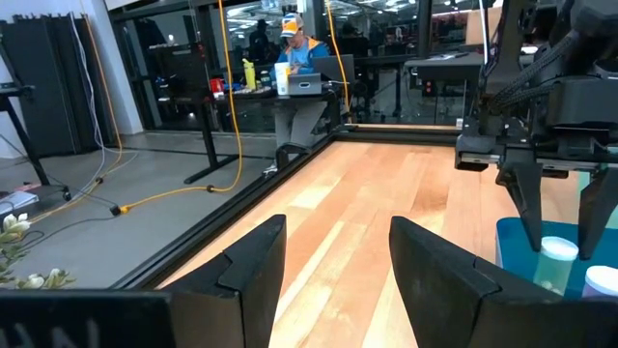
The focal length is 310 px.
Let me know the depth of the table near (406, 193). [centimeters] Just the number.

51

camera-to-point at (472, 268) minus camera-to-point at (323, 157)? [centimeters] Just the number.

-64

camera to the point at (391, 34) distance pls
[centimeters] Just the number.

294

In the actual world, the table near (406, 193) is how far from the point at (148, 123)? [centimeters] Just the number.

480

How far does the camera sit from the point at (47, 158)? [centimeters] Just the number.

407

